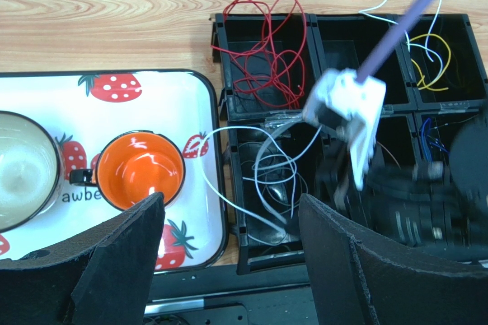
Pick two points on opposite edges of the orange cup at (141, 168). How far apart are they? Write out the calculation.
Real size ≈ 12.0 cm
Edge pixels: (69, 178), (184, 163)
Size in the image = sqrt((184 - 69)^2 + (178 - 163)^2) = 116 px
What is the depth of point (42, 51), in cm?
39.5
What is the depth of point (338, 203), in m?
0.223
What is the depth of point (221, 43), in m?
0.348
